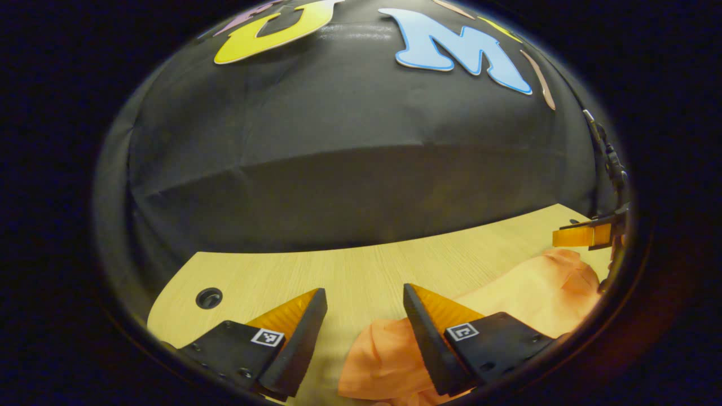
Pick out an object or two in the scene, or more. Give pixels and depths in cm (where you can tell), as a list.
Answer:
- light wooden table [350,265]: 28.7 cm
- shirt [507,304]

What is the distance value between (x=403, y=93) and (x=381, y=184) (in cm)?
19.7

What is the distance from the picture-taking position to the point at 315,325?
0.333 ft

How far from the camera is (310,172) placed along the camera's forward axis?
11.37 inches

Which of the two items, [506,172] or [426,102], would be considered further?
[506,172]

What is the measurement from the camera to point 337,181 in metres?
0.298

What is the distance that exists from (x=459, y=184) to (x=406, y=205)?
121 millimetres

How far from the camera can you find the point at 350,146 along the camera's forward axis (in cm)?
27.6

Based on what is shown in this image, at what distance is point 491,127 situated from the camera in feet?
0.912

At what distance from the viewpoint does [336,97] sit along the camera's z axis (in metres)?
0.254

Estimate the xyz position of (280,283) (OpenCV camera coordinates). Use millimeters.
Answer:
(-125, 137, 241)

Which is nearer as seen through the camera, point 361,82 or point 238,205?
point 361,82

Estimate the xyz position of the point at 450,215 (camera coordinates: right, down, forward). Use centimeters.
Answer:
(18.8, 2.0, 34.0)

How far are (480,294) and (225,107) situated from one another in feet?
1.894

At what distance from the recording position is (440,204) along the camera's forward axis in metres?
0.328

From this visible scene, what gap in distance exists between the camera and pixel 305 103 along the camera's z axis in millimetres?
254

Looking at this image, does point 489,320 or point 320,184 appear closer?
point 489,320

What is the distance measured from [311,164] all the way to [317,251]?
0.182 meters
